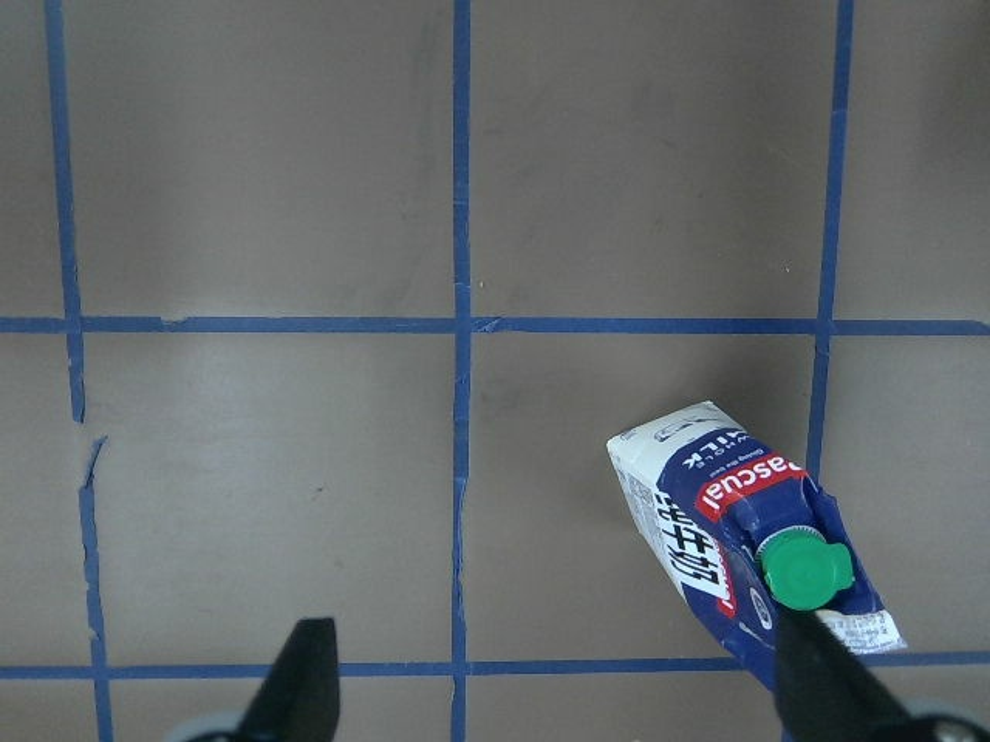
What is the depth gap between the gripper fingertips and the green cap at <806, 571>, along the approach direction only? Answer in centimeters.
Ignoring sideways offset, the green cap at <806, 571> is ahead of the fingertips along the gripper's axis by 13.1 cm.
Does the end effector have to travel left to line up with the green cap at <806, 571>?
No
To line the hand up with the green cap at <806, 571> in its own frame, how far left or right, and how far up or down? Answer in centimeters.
The alignment correction needed for the green cap at <806, 571> in gripper coordinates is 11.4 cm right and 3.6 cm down.
